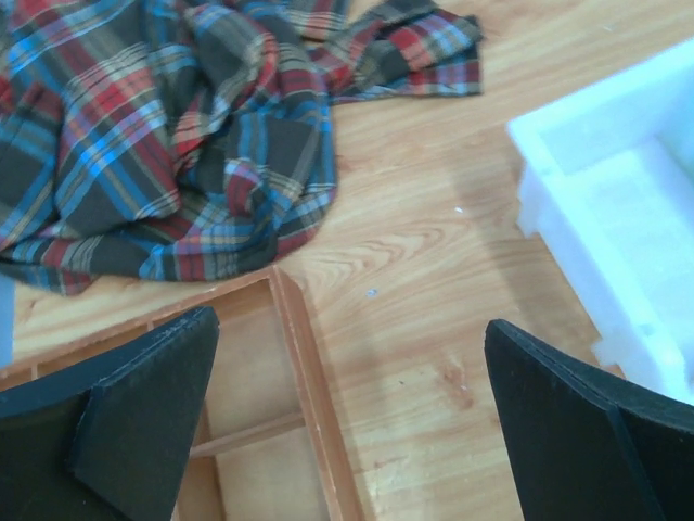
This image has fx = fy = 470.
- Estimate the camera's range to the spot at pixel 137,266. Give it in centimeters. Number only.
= 33.5
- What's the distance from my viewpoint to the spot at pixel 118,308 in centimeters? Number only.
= 35.7
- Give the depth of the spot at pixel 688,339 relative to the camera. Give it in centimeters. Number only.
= 26.3
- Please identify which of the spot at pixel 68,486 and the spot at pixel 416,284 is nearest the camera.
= spot at pixel 68,486
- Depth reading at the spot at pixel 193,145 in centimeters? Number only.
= 34.5
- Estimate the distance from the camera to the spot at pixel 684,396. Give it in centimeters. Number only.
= 20.3
